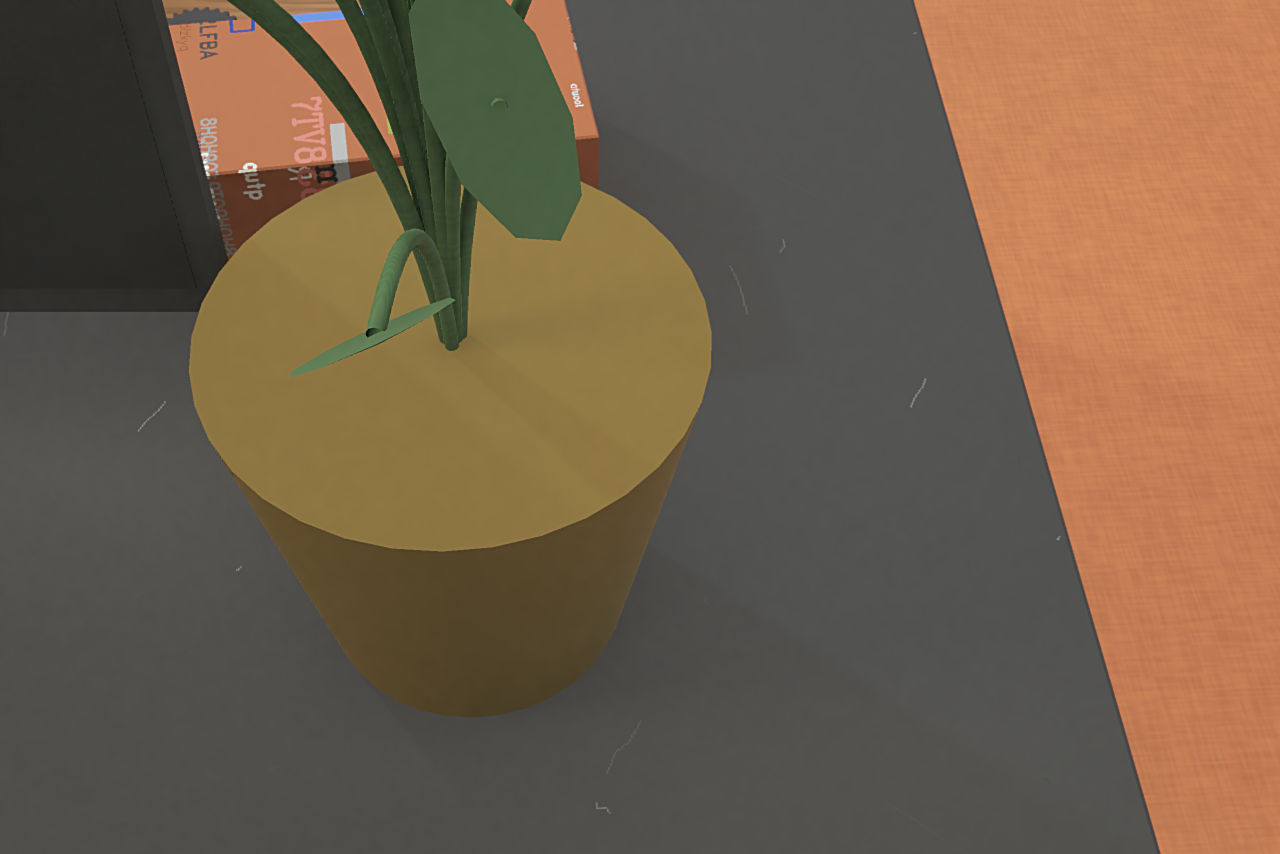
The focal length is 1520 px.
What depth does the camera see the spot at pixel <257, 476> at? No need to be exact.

0.39 m

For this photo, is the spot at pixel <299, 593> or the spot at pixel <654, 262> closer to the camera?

the spot at pixel <654, 262>

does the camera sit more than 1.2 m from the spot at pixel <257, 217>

no

